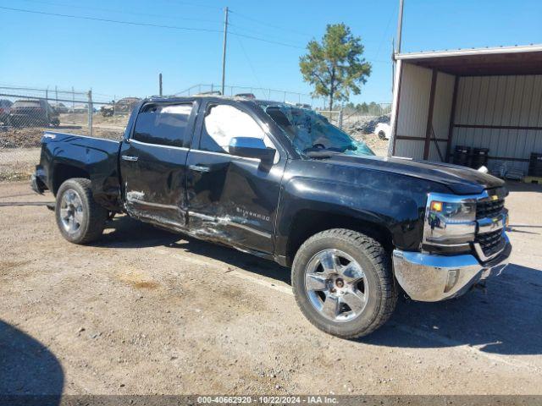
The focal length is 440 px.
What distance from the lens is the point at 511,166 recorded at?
17.3 meters

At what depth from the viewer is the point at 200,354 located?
3287 millimetres

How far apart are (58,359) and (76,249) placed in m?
2.68

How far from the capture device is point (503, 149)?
1755 centimetres

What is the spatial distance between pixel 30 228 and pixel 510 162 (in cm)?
1696

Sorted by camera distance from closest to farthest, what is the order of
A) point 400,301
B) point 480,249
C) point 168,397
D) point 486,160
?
1. point 168,397
2. point 480,249
3. point 400,301
4. point 486,160

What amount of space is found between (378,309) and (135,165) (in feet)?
10.3

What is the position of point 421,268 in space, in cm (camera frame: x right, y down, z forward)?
(108, 47, 320)

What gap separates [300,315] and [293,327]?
24cm

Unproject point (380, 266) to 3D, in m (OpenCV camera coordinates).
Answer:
(0.83, 0.48, 3.35)

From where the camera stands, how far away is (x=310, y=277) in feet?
12.2

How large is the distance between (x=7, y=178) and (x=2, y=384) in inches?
376

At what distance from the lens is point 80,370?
3018mm

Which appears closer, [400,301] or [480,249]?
[480,249]

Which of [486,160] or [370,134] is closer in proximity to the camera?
[486,160]

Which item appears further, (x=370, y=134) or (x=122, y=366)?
(x=370, y=134)

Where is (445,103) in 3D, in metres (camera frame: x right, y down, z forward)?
(6.93, -3.96, 17.70)

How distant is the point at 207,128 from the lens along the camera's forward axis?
179 inches

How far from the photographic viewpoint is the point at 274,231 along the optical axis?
13.0 ft

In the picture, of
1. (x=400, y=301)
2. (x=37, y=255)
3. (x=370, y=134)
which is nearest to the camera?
(x=400, y=301)

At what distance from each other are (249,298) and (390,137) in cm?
1110

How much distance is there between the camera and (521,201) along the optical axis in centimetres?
1134

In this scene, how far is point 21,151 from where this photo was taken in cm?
1573
